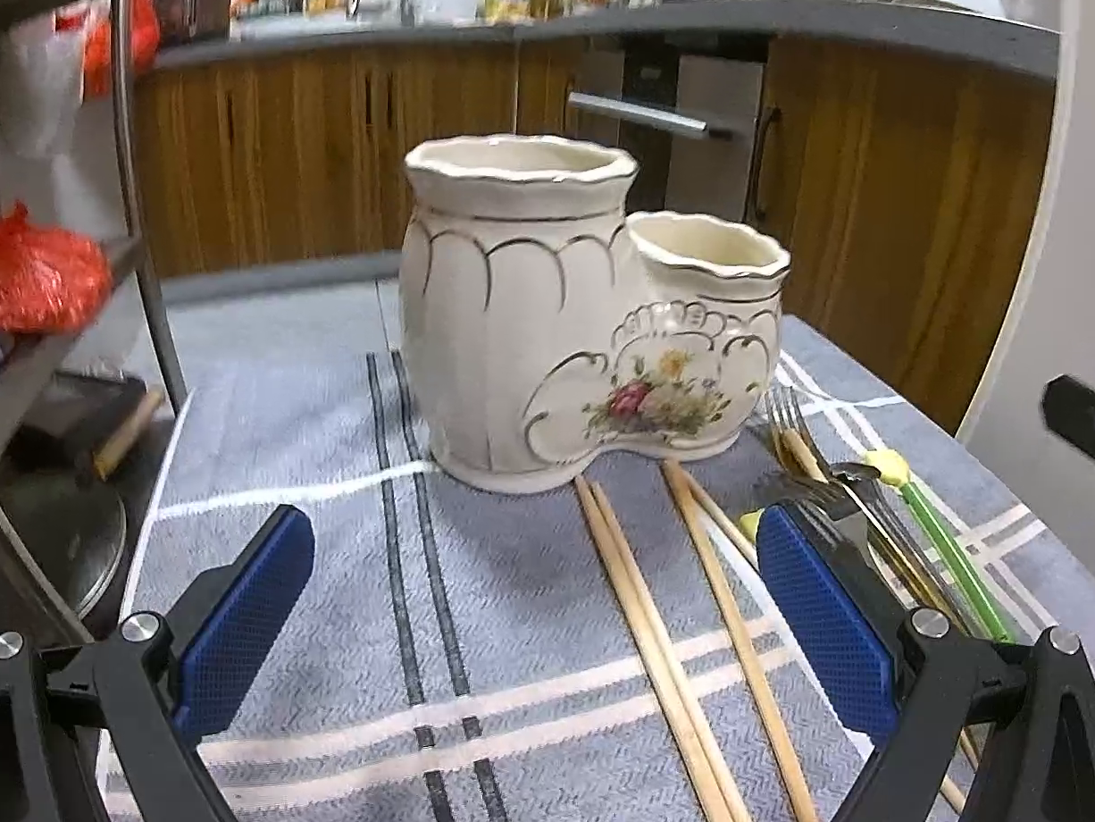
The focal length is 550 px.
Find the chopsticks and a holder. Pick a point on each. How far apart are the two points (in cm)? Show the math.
Chopsticks: at (667, 666), depth ≈ 15.5 cm
Holder: at (583, 318), depth ≈ 18.4 cm
Offset in the image plane ≈ 11.7 cm
Depth offset = 18.4 − 15.5 = 2.9 cm
Straight-line distance = √(offset in the image plane² + depth offset²) = √(11.7² + 2.9²) = 12.1 cm
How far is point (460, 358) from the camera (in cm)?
18.8
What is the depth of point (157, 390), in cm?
73.6
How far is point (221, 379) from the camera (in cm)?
28.6
